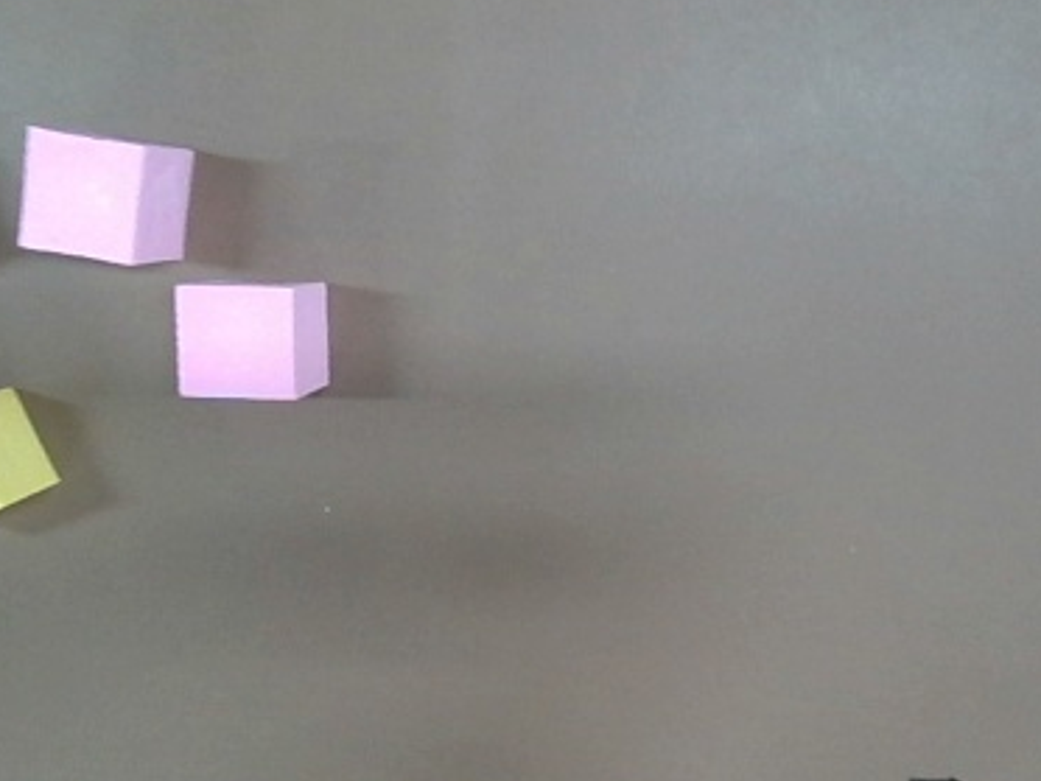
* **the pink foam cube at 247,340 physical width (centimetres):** 7.7
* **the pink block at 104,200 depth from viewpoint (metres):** 0.555
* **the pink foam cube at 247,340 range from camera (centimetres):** 56.6
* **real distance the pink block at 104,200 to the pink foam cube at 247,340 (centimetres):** 10.1
